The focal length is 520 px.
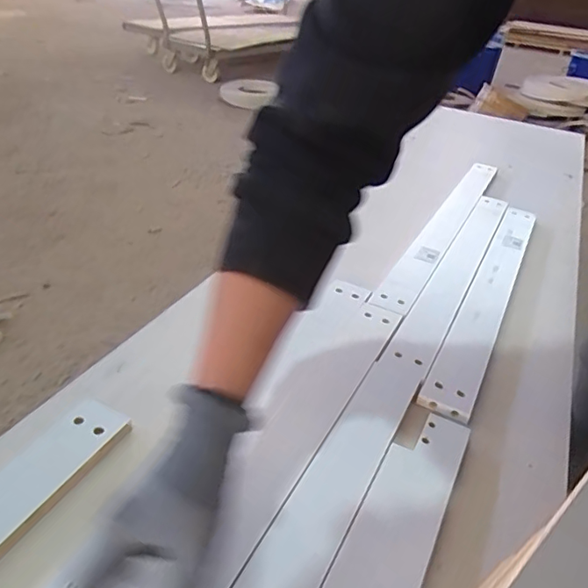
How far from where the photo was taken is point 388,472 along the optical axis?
22.95 inches

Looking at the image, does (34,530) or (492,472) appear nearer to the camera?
(34,530)

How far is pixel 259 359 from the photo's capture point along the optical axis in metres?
0.398

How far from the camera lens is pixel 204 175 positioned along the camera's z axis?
2123mm

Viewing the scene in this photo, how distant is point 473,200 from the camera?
1.348 m

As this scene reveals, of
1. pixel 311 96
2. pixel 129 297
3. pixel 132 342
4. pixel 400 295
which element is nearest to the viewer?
pixel 311 96

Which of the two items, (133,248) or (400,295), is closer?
(400,295)

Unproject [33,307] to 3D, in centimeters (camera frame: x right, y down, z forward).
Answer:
(-62.8, 3.3, 126.2)

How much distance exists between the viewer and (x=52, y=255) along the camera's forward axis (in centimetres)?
151.0

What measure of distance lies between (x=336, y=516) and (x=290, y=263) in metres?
0.284

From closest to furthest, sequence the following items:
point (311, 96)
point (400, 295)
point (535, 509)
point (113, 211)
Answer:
point (311, 96) < point (535, 509) < point (400, 295) < point (113, 211)

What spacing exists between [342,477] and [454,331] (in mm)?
349

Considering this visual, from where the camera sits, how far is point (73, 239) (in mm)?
1592

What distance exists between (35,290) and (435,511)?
3.816 ft

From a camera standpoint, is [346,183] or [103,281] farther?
[103,281]

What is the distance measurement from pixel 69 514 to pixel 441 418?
0.442 meters

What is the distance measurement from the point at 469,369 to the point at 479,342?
0.240ft

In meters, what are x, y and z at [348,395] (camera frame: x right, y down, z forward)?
(0.071, 0.132, 0.679)

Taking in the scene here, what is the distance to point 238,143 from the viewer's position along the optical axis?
2478mm

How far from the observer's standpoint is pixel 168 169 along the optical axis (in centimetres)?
212.3

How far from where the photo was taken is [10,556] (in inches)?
18.88

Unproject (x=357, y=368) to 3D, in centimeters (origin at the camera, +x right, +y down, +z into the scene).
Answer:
(8.8, 10.3, 72.7)

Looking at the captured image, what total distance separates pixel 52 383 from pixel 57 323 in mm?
208
